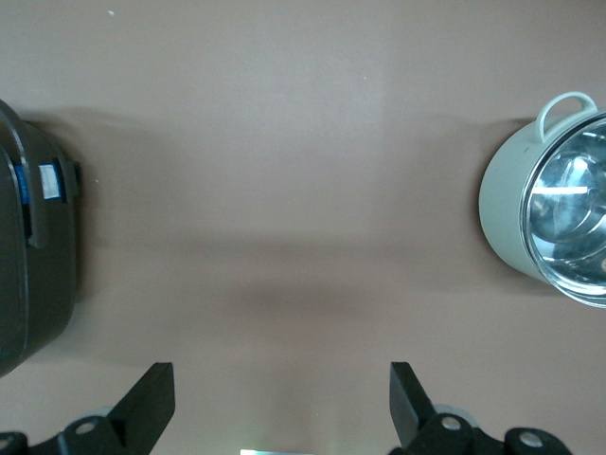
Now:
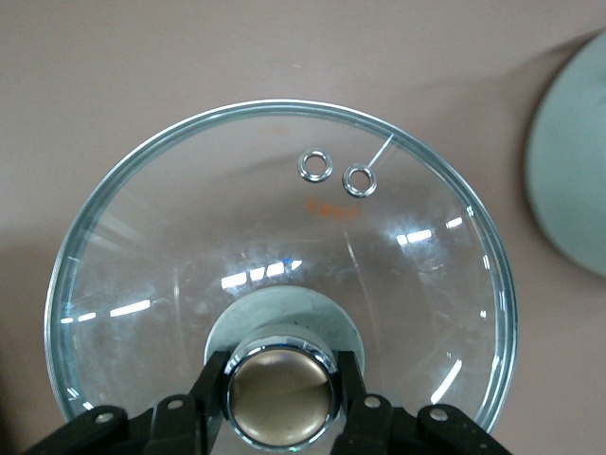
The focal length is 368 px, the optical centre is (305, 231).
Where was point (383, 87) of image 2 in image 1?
[412, 109]
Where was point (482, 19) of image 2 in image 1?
[481, 88]
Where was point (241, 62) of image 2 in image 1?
[333, 65]
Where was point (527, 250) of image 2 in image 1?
[469, 238]
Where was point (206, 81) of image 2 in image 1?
[308, 69]
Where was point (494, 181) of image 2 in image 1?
[461, 188]
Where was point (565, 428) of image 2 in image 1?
[460, 367]
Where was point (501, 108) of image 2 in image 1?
[477, 144]
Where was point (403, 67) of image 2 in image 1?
[428, 101]
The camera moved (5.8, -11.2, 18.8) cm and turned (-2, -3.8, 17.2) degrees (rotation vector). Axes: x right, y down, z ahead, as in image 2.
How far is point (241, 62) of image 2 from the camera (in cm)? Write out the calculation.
In image 1: (333, 65)
Lens distortion: small
Without the rotation = (333, 65) rotated by (2, 3.8, -17.2) degrees = (305, 44)
Parallax in x = 305 - 241 = 64 px
Pixels from centre = 305 - 305 = 0 px
Depth = (focal length * move right - pixels from centre * move ahead) / parallax = (368 * 5.8 - 0 * 18.8) / 64 = (2134.4 - 0) / 64 = 2134.4 / 64 = 33.4 cm
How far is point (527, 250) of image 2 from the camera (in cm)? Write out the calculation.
In image 1: (469, 238)
Lens distortion: small
Without the rotation = (469, 238) rotated by (2, 3.8, -17.2) degrees = (492, 171)
Parallax in y = 171 - 250 = -79 px
Pixels from centre = 171 - 231 = -60 px
Depth = (focal length * move down - pixels from centre * move ahead) / parallax = (368 * (-11.2) - (-60) * 18.8) / (-79) = (-4121.6 - (-1128)) / (-79) = -2993.6 / (-79) = 37.9 cm
